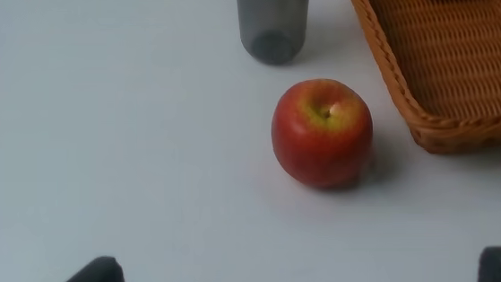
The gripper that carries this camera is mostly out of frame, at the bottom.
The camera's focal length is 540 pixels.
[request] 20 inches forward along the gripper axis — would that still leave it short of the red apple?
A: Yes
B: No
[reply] B
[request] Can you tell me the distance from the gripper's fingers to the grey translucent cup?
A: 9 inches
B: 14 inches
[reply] B
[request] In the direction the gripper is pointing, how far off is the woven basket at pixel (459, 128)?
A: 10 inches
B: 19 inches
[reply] A
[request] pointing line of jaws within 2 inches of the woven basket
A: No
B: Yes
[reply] A
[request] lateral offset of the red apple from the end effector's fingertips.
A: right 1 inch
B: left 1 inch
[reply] A
